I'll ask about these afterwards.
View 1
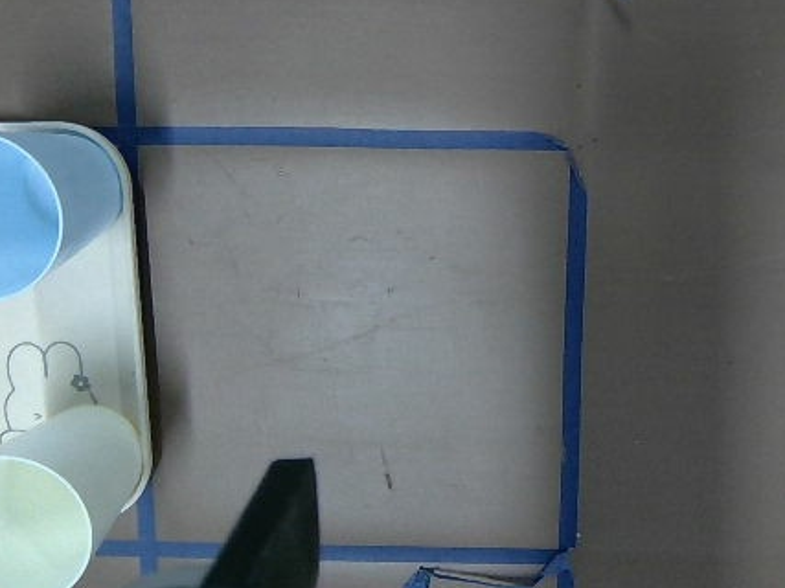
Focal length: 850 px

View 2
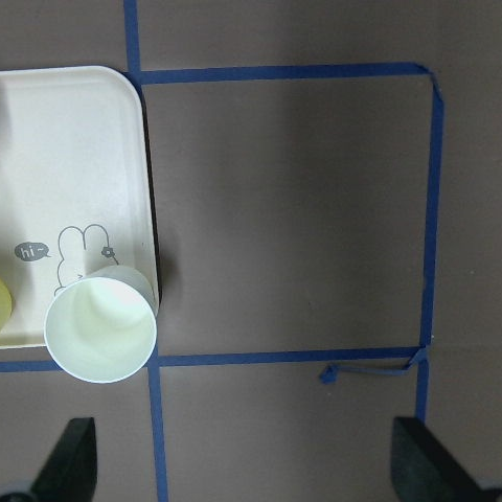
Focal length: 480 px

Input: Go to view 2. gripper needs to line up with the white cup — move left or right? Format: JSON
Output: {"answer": "left"}
